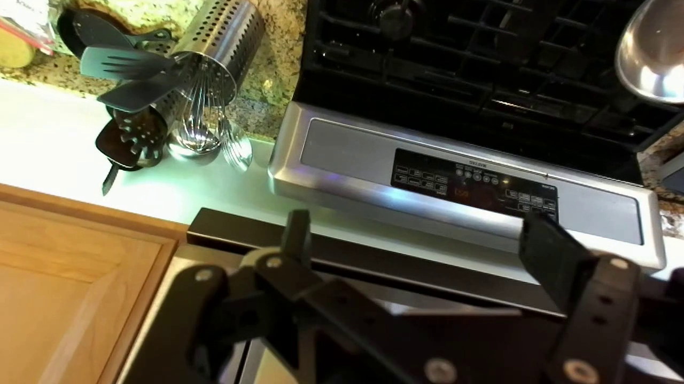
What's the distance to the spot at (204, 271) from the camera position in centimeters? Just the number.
10.7
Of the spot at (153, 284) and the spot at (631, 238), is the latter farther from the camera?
Yes.
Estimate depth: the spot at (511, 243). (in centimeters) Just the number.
71.4
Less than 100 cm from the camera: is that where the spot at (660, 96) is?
Yes.
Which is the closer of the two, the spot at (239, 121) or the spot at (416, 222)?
spot at (416, 222)
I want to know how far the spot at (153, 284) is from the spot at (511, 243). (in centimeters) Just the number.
59.4
